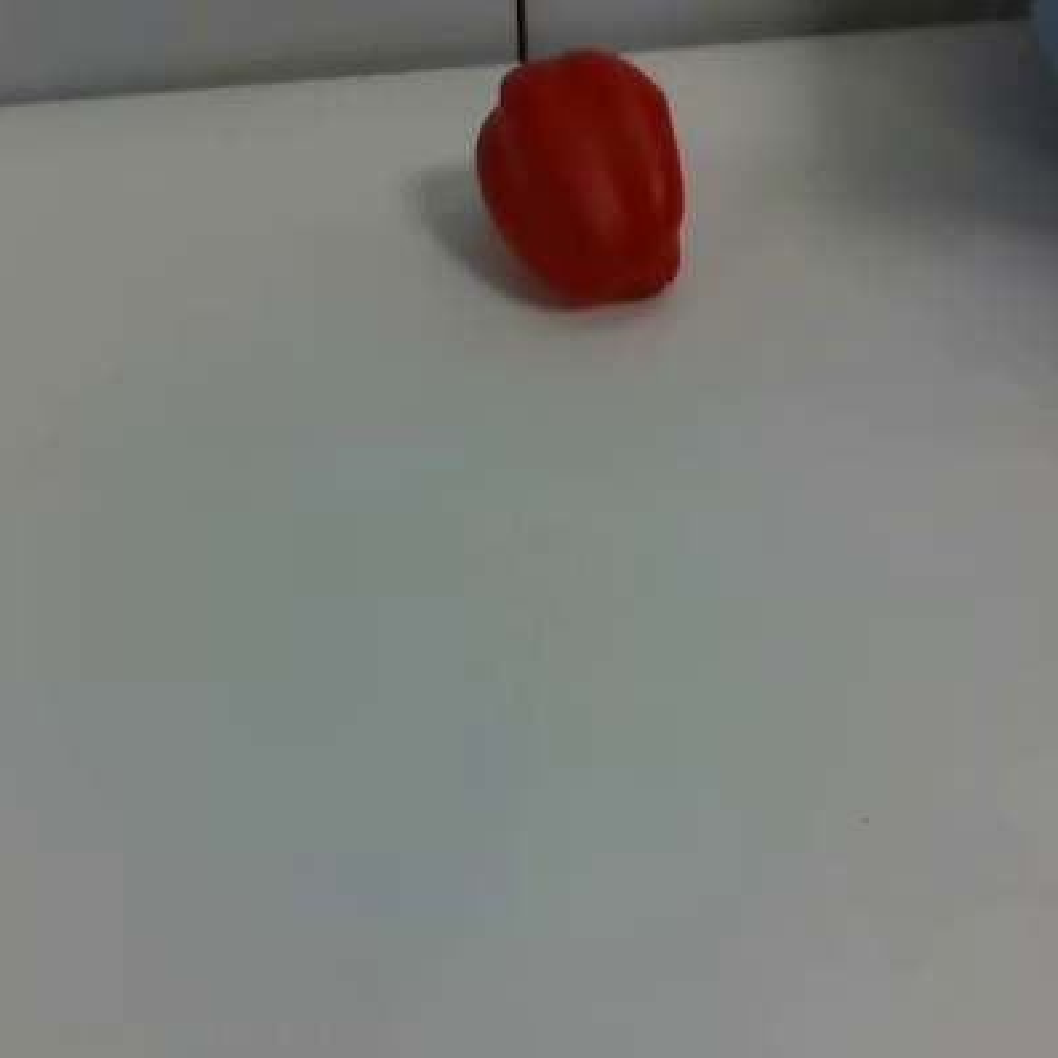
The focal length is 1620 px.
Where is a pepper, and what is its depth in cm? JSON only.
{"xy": [579, 177], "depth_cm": 53.2}
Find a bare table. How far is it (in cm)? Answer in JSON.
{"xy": [275, 667], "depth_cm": 46.0}
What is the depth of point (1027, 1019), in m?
0.376
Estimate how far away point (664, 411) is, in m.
0.525
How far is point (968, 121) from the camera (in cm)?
62.8
